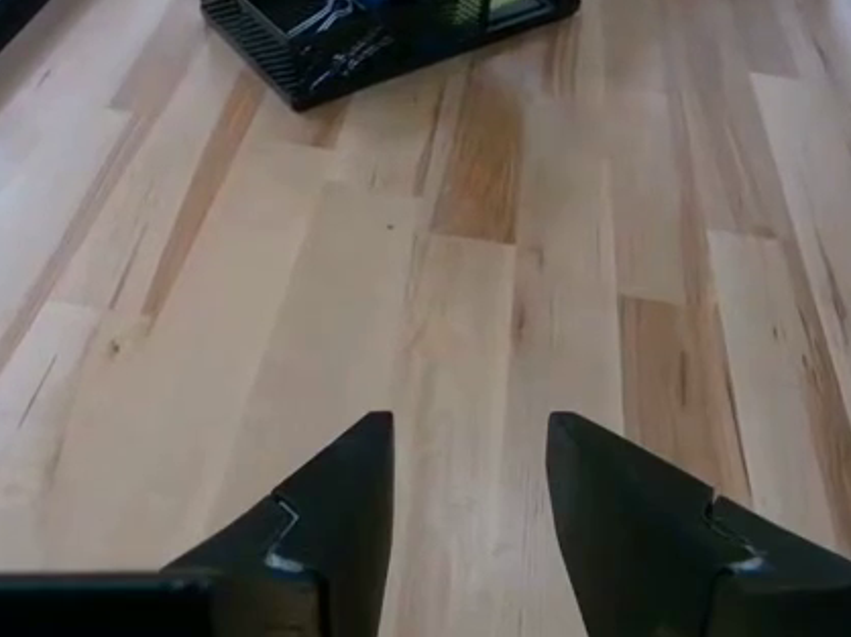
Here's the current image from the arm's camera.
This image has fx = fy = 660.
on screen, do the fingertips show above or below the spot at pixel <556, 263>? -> Below.
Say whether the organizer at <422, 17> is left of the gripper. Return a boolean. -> True
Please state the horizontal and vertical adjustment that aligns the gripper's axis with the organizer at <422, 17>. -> 1.2 centimeters to the left, then 9.4 centimeters up.
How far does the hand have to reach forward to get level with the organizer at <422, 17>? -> 29.7 centimeters.
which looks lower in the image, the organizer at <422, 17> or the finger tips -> The finger tips.
